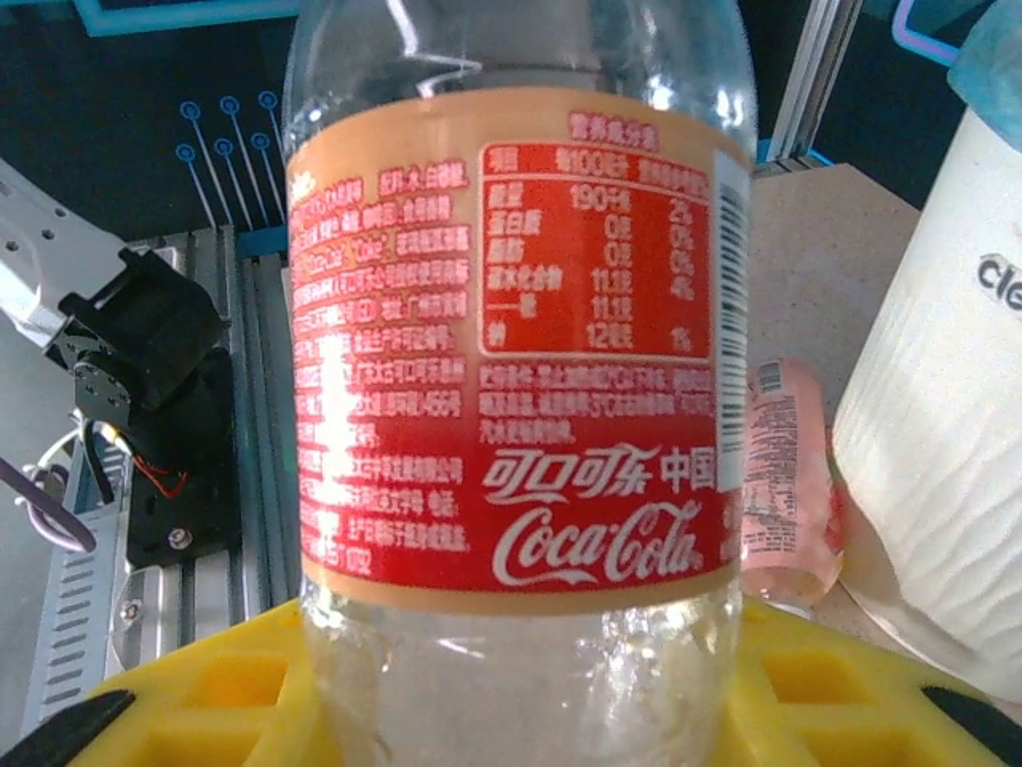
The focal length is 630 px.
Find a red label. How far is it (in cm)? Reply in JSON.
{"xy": [513, 315], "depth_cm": 5.5}
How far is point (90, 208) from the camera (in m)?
0.628
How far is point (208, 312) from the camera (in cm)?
39.6
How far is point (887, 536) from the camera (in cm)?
34.3
